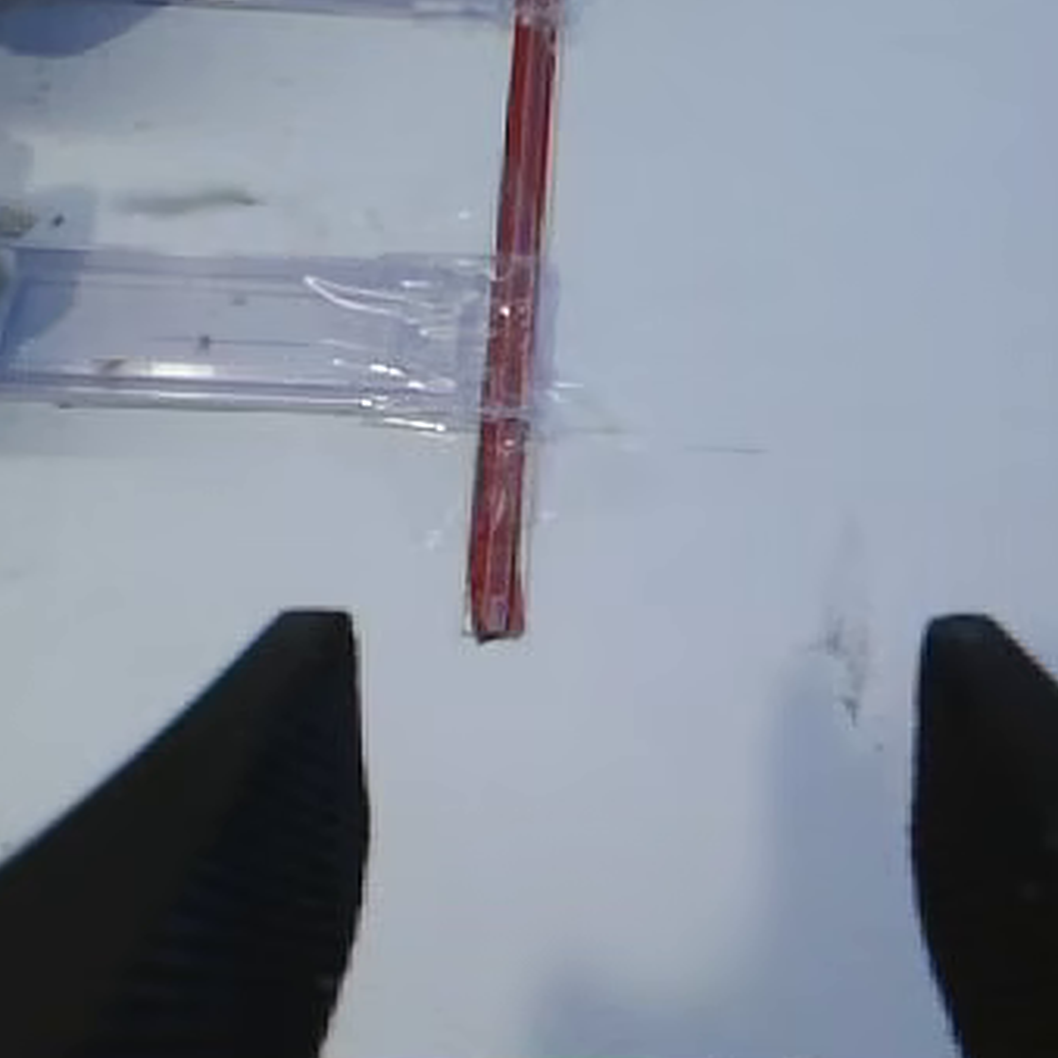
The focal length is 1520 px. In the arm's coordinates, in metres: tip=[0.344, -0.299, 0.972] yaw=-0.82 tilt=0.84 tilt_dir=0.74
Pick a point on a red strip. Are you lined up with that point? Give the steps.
Red strip: pixel (497, 519)
Going straight down, the gripper lands at: (608, 929)
Gap right in the picture ≈ -0.023 m
Gap up in the picture ≈ 0.078 m
Picture right, in the arm's axes = (cos(yaw), sin(yaw)) = (cos(-0.82), sin(-0.82)) = (0.682, -0.731)
Picture up, in the arm's axes = (-sin(yaw), cos(yaw)) = (0.731, 0.682)
Move = gap right × picture right + gap up × picture up = -0.023 × (0.682, -0.731) + 0.078 × (0.731, 0.682) = (0.041, 0.070) m
Target = tip + move = (0.344, -0.299) + (0.041, 0.070) = (0.385, -0.229) m
Distance to move = √(0.041² + 0.070²) = 0.081 m
Lined up (within 0.02 m)? 0.081 ≥ 0.02, so no
